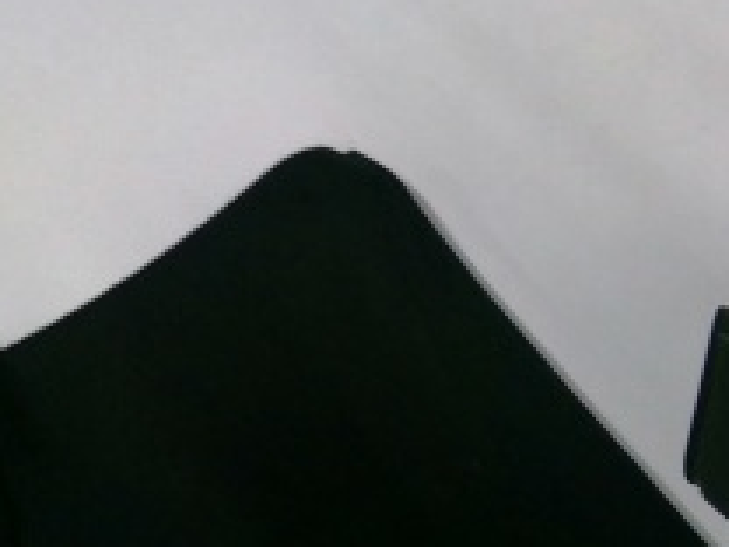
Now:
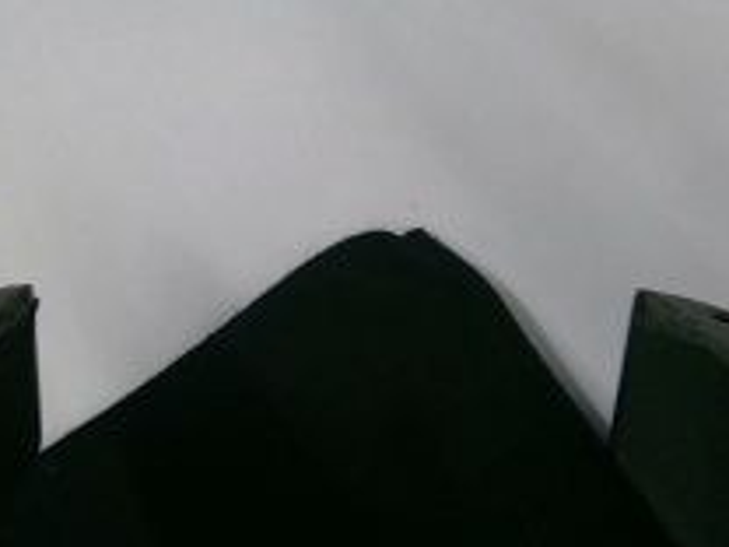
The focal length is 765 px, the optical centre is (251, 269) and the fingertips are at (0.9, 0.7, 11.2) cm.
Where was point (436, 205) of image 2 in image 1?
[368, 139]
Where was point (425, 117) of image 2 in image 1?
[361, 80]
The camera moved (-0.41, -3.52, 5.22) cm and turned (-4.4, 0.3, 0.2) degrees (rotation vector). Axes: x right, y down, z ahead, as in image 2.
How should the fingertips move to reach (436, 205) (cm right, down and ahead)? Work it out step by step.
Same point in image 1: (368, 139)
Lens distortion: small
Corrected for the turn = (368, 139) rotated by (4.4, -0.3, -0.2) degrees = (365, 77)
Shift in y = 77 - 205 = -128 px
Pixels from centre = 77 - 269 = -192 px
Depth = (focal length * move down - pixels from centre * move ahead) / shift = (765 * (-3.52) - (-192) * 5.22) / (-128) = (-2692.8 - (-1002.24)) / (-128) = -1690.56 / (-128) = 13.2 cm
Right of the camera = (x - centre x) * depth / focal length = (436 - 251) * 13.2 / 765 = 3.2 cm
Down from the camera = (y - centre y) * depth / focal length = (205 - 269) * 13.2 / 765 = -1.1 cm
Offset = (right, down, depth) - fingertips = (3.2, -1.1, 13.2) - (0.9, 0.7, 11.2) = (2.3, -1.8, 2.0) cm
Between the fingers? no
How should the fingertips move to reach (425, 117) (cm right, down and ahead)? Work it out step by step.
Same point in image 1: (361, 80)
Lens distortion: small
Corrected for the turn = (361, 80) rotated by (4.4, -0.3, -0.2) degrees = (359, 16)
Shift in y = 16 - 117 = -101 px
Pixels from centre = 16 - 269 = -253 px
Depth = (focal length * move down - pixels from centre * move ahead) / shift = (765 * (-3.52) - (-253) * 5.22) / (-101) = (-2692.8 - (-1320.66)) / (-101) = -1372.14 / (-101) = 13.6 cm
Right of the camera = (x - centre x) * depth / focal length = (425 - 251) * 13.6 / 765 = 3.1 cm
Down from the camera = (y - centre y) * depth / focal length = (117 - 269) * 13.6 / 765 = -2.7 cm
Offset = (right, down, depth) - fingertips = (3.1, -2.7, 13.6) - (0.9, 0.7, 11.2) = (2.2, -3.4, 2.4) cm
Between the fingers? no
